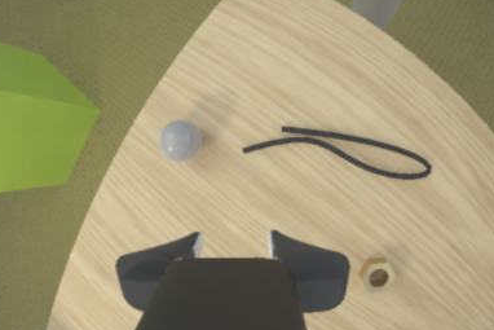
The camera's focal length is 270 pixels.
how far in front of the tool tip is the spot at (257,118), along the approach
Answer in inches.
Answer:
The spot at (257,118): 5.3 inches.
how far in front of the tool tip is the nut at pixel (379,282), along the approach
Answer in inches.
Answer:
The nut at pixel (379,282): 3.0 inches.
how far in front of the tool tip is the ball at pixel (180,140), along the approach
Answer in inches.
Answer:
The ball at pixel (180,140): 4.1 inches.
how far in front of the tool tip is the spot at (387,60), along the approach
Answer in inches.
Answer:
The spot at (387,60): 4.7 inches.
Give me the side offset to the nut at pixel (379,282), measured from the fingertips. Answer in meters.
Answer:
It's 0.142 meters to the right.
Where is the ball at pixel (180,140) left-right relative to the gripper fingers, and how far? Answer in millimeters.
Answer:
It comes to 56 millimeters to the left.
